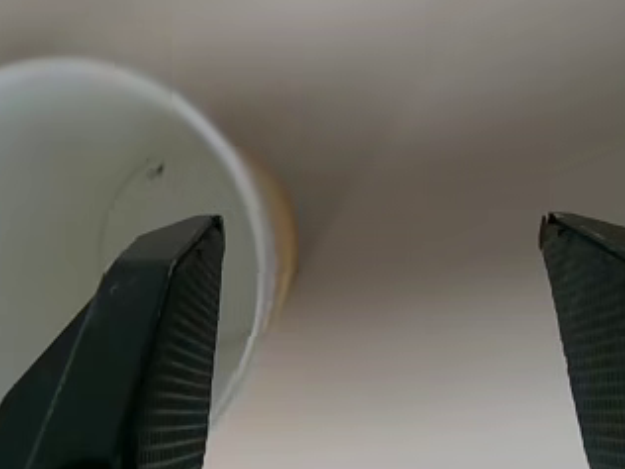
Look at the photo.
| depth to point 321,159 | 0.203 m. |
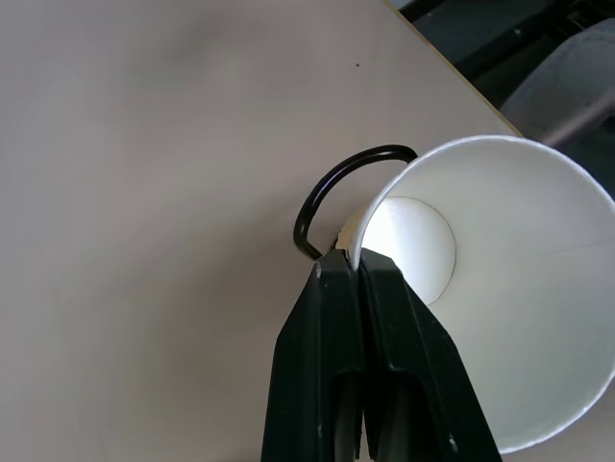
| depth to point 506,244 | 0.132 m. |
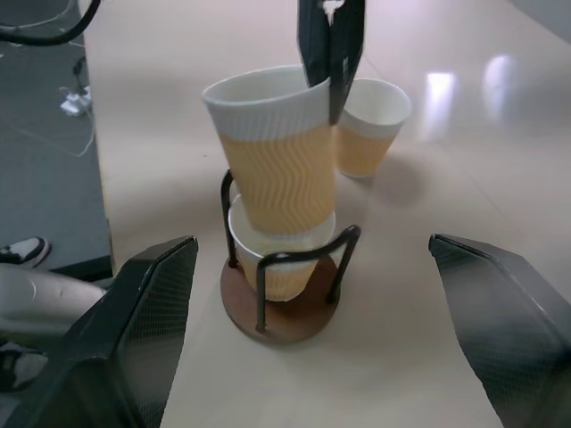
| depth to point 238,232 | 0.234 m. |
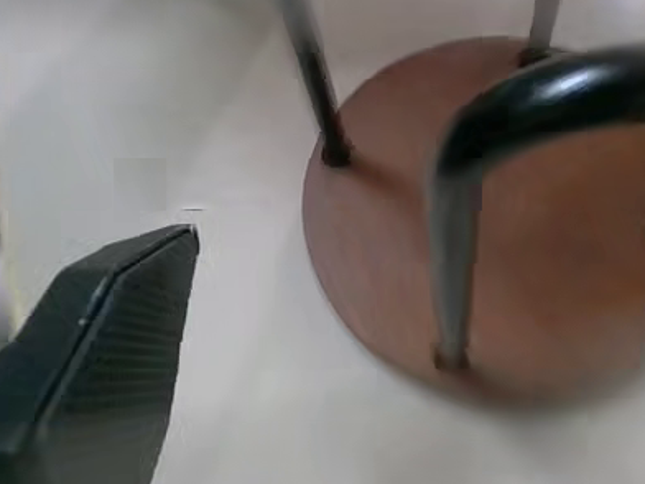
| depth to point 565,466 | 0.146 m. |
